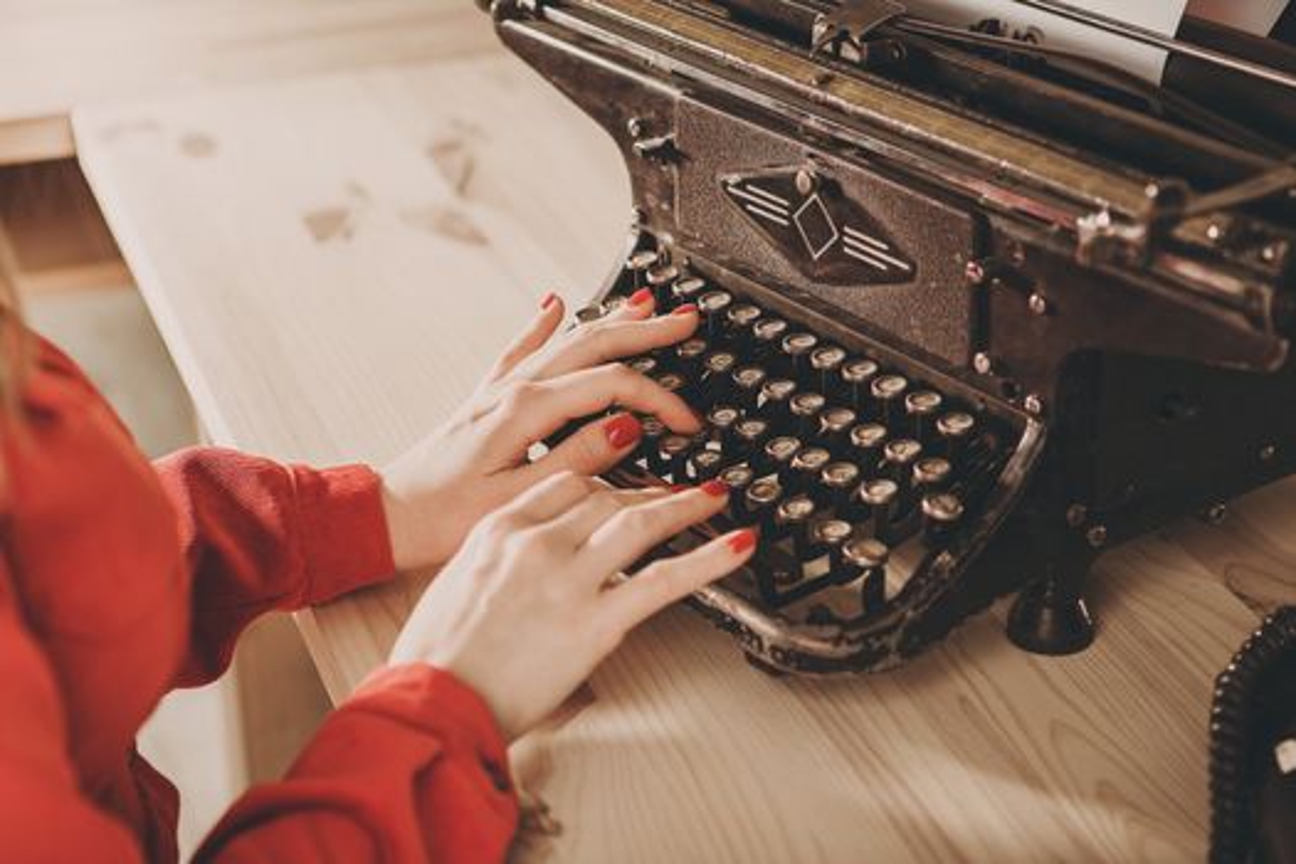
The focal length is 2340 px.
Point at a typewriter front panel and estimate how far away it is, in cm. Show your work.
Location: (828, 228)
Edge pixels: (677, 144), (973, 312)
Span in the image = √((973 − 677)² + (312 − 144)²) = 340 px
Real span ≈ 17.9 cm
Depth = focal length × real span ÷ span in the image = 2340 × 17.9 ÷ 340 = 123.2 cm
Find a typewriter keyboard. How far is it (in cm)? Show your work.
Location: (810, 450)
Edge pixels: (603, 297), (944, 549)
Span in the image = √((944 − 603)² + (549 − 297)²) = 424 px
Real span ≈ 21.7 cm
Depth = focal length × real span ÷ span in the image = 2340 × 21.7 ÷ 424 = 119.8 cm
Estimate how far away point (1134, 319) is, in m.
1.085
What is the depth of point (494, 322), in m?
1.456
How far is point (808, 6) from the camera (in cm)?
130.7
